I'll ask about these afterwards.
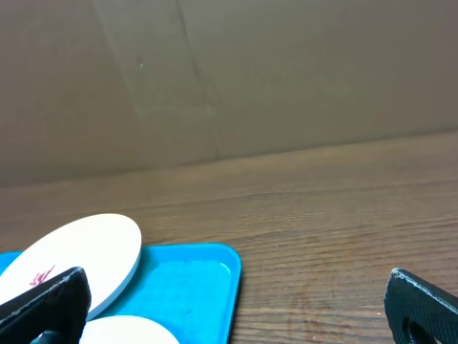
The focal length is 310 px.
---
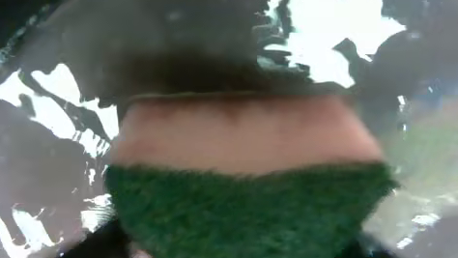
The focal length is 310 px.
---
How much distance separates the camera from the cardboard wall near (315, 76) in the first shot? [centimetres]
54.2
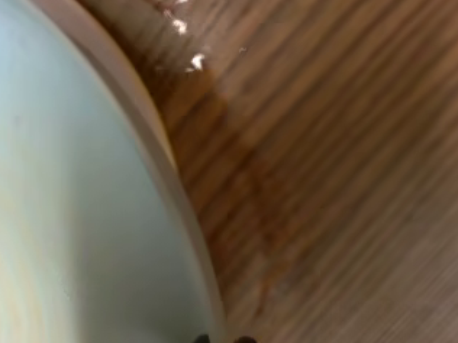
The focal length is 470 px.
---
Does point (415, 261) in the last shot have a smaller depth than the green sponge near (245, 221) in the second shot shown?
No
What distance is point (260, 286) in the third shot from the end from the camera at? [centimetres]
32.8
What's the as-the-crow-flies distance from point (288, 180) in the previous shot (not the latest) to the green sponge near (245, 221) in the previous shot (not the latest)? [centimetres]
1.2
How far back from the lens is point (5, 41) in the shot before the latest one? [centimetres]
6.4
